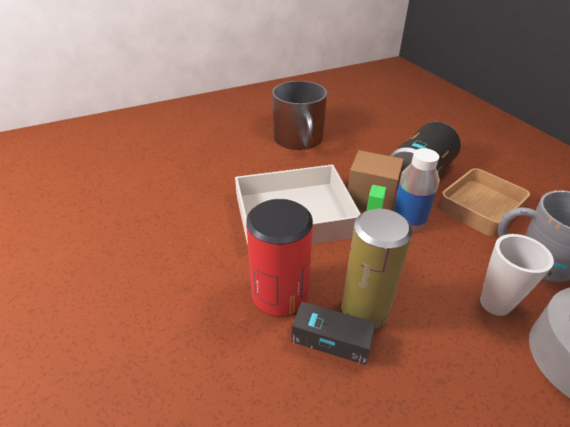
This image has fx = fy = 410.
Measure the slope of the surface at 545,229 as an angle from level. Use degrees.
87

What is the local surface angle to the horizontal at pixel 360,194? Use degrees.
90

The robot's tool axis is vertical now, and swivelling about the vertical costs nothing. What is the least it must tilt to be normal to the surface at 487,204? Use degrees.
0

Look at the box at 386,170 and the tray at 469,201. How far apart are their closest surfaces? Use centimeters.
6.4

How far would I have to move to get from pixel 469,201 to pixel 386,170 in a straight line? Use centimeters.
15.0

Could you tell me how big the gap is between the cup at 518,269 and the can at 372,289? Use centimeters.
9.9

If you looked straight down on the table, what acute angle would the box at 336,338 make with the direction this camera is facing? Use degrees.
71

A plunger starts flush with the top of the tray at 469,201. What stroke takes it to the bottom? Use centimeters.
2.2

